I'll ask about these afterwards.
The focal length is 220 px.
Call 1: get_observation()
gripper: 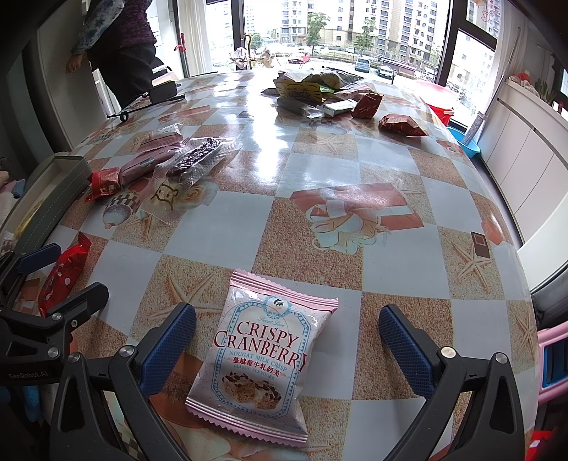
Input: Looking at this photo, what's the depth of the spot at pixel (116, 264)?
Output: 12.8 cm
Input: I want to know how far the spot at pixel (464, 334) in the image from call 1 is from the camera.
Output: 9.6 cm
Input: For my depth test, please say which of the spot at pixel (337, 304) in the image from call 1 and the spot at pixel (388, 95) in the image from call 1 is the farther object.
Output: the spot at pixel (388, 95) in the image from call 1
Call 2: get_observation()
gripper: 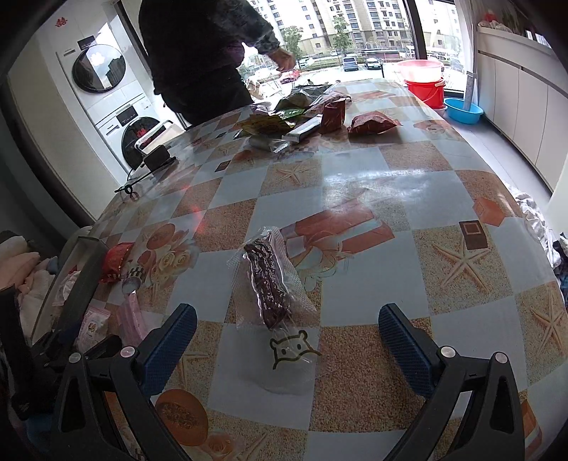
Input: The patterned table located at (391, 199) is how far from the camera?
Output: 16.0 cm
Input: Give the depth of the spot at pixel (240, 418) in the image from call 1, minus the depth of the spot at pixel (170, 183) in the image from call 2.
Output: -26.5 cm
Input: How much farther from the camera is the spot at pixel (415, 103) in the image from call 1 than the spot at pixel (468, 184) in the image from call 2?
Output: 19.6 cm
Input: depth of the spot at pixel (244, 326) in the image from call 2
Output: 13.4 cm
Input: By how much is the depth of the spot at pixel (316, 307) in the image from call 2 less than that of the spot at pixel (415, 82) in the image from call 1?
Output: 95.6 cm
